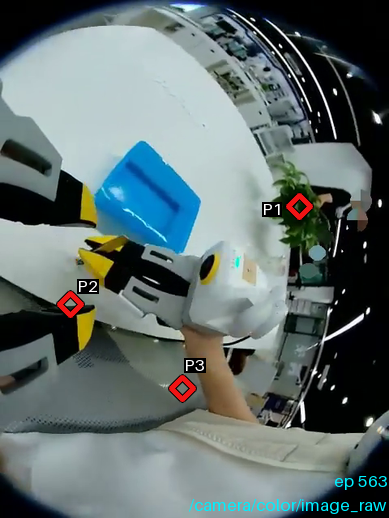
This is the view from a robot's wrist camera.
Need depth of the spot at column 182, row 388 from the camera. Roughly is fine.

about 0.26 m

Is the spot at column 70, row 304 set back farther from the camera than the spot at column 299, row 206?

no

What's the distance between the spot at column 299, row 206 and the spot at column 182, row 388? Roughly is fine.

about 0.66 m

